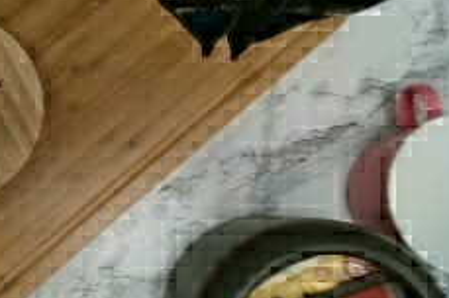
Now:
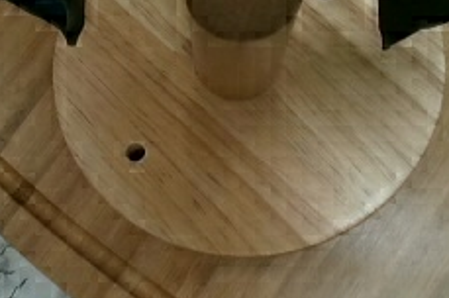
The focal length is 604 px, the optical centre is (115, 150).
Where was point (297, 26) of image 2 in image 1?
out of view
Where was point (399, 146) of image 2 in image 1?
[5, 167]
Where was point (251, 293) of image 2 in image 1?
out of view
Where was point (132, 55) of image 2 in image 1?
out of view
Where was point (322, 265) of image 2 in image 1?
out of view
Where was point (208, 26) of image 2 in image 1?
out of view
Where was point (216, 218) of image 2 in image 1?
out of view
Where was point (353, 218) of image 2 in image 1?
out of view
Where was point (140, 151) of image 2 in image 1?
out of view
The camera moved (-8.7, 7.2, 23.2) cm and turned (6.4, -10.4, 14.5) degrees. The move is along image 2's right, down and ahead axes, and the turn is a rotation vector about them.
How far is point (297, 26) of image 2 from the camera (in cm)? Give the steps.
Match in image 1: out of view, so can't triangulate
Estimated depth ≈ 22.4 cm
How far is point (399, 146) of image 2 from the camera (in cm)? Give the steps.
Match in image 1: (5, 167)
Lens distortion: small
Corrected for the turn = (5, 167) rotated by (-6.4, 10.4, -14.5) degrees = (130, 247)
Disparity in x = 130 - 399 = -269 px
Pixels from centre = 130 - 115 = 15 px
Depth = (focal length × move right - pixels from centre × move ahead) / disparity = (604 × (-8.7) - 15 × 23.2) / (-269) = (-5254.8 - 348) / (-269) = -5602.8 / (-269) = 20.8 cm
